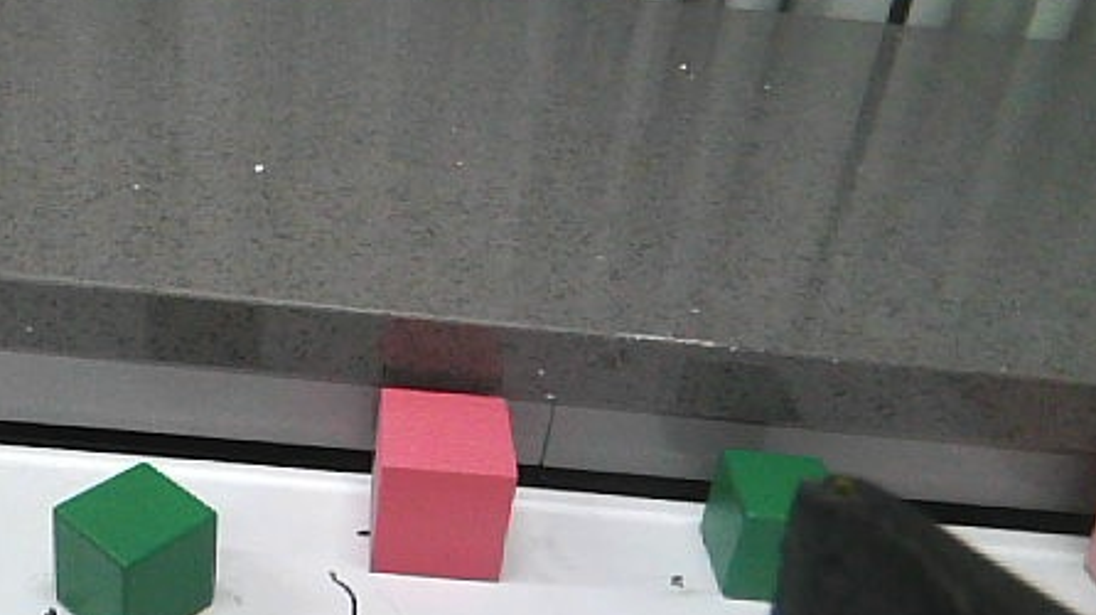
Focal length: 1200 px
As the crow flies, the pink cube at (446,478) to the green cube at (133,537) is 13 centimetres.
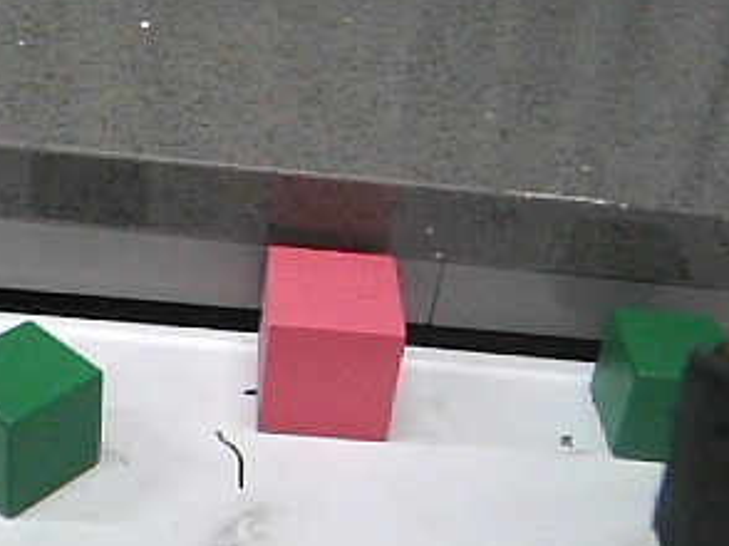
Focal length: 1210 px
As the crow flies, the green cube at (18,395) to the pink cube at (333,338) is 13 centimetres.
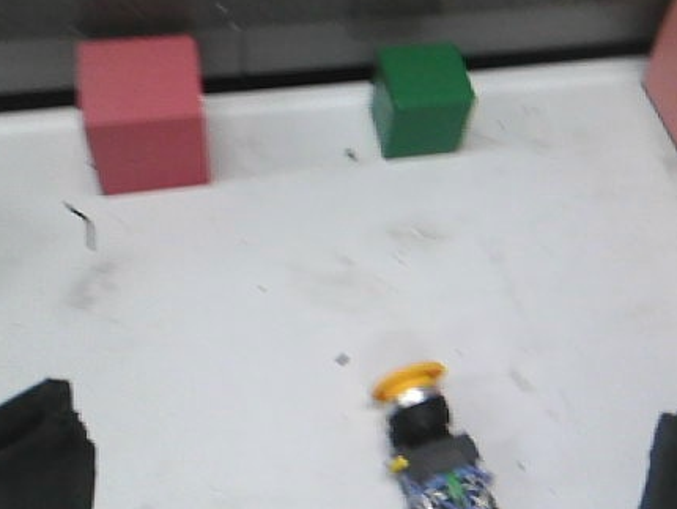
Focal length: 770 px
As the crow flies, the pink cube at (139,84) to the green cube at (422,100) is 15 centimetres.
